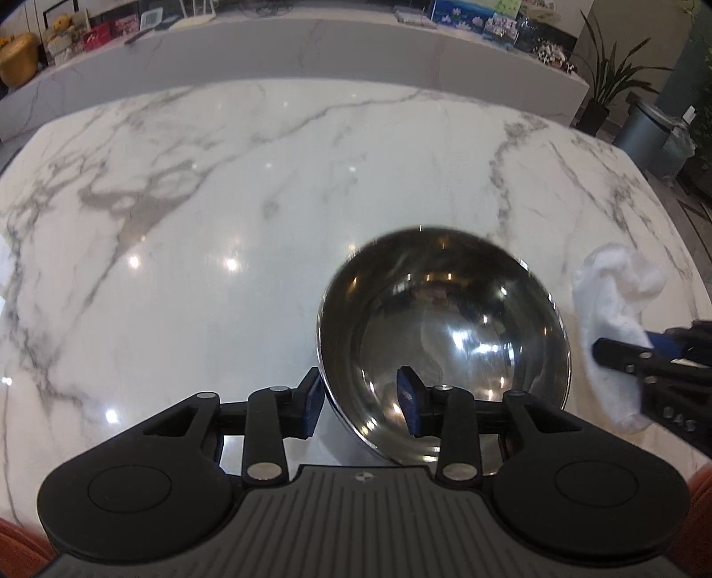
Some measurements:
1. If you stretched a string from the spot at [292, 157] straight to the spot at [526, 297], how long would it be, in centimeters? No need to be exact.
Approx. 24 centimeters.
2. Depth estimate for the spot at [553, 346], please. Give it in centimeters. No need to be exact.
Approx. 16 centimeters.
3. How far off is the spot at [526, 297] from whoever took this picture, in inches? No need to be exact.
Approx. 7 inches.
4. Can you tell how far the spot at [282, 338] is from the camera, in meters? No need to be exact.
Approx. 0.21 meters.
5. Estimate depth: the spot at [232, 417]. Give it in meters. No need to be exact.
Approx. 0.09 meters.
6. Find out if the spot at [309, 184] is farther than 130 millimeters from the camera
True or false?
True.
